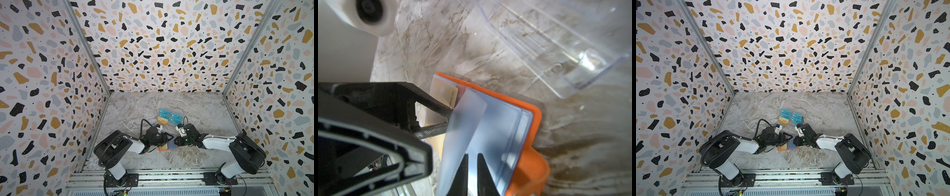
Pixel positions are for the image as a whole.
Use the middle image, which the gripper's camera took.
Measured from the camera, the gold credit card at x=443, y=95 is 6 in away.
The distance separating the surface at x=419, y=100 and the surface at x=403, y=60 is roughly 7 in.
The camera sees the surface at x=409, y=60 at a depth of 9 in.
The z-distance from the camera to the surface at x=354, y=14 is 3 in.
